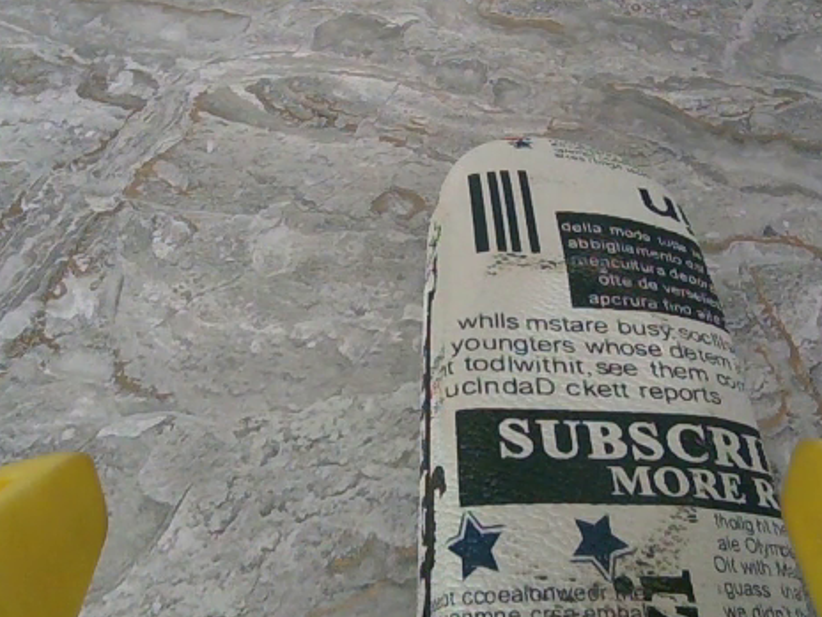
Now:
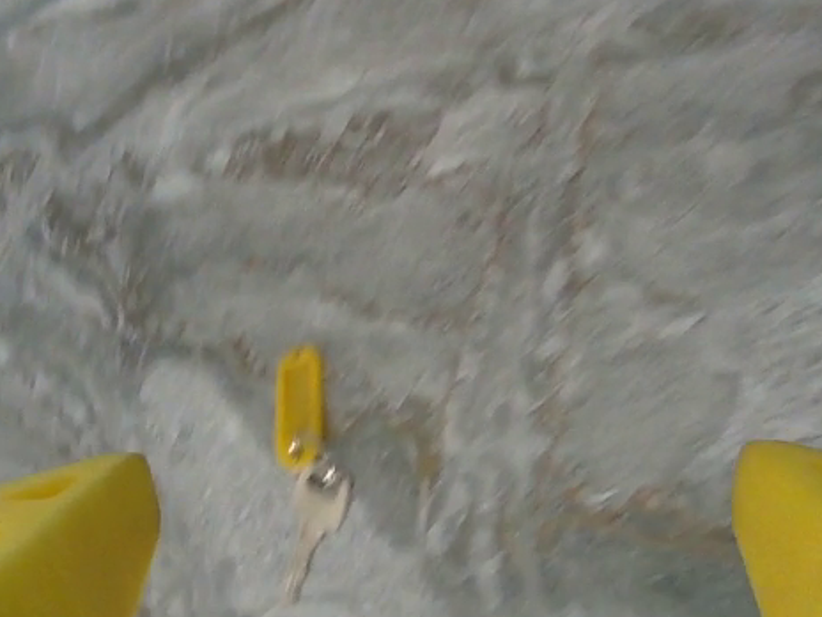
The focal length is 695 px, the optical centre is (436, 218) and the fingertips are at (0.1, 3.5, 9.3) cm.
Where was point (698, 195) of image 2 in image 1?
[231, 276]
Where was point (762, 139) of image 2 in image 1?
[325, 236]
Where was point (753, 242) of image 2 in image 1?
[265, 345]
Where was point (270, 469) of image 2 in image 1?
out of view
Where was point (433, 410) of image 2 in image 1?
out of view
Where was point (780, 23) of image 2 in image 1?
[388, 135]
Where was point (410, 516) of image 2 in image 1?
out of view
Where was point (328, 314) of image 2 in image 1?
out of view
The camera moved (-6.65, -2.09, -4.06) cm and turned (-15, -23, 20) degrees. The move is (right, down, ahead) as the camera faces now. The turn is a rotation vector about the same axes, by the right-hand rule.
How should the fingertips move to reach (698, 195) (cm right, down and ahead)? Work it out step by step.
Match in image 1: (231, 276)
Lens distortion: small
Corrected for the turn = (231, 276) rotated by (15, 23, -20) degrees = (511, 112)
Disparity in x = 511 - 698 = -187 px
Pixels from centre = 511 - 436 = 75 px
Depth = (focal length × move right - pixels from centre × move ahead) / disparity = (695 × (-6.65) - 75 × (-4.06)) / (-187) = (-4621.75 - (-304.5)) / (-187) = -4317.25 / (-187) = 23.1 cm
Right of the camera = (x - centre x) × depth / focal length = (698 - 436) × 23.1 / 695 = 8.7 cm
Down from the camera = (y - centre y) × depth / focal length = (195 - 218) × 23.1 / 695 = -0.8 cm
Offset = (right, down, depth) - fingertips = (8.7, -0.8, 23.1) - (0.1, 3.5, 9.3) = (8.6, -4.3, 13.8) cm
Would closing now pinch that exact spot? no
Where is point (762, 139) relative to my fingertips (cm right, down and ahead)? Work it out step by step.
Match in image 1: (325, 236)
Lens distortion: small
Corrected for the turn = (325, 236) rotated by (15, 23, -20) degrees = (585, 39)
Disparity in x = 585 - 762 = -177 px
Pixels from centre = 585 - 436 = 149 px
Depth = (focal length × move right - pixels from centre × move ahead) / disparity = (695 × (-6.65) - 149 × (-4.06)) / (-177) = (-4621.75 - (-604.94)) / (-177) = -4016.81 / (-177) = 22.7 cm
Right of the camera ≈ 10.8 cm
Down from the camera ≈ -2.6 cm
Offset = (right, down, depth) - fingertips = (10.8, -2.6, 22.7) - (0.1, 3.5, 9.3) = (10.7, -6.1, 13.4) cm
Would closing now pinch that exact spot? no
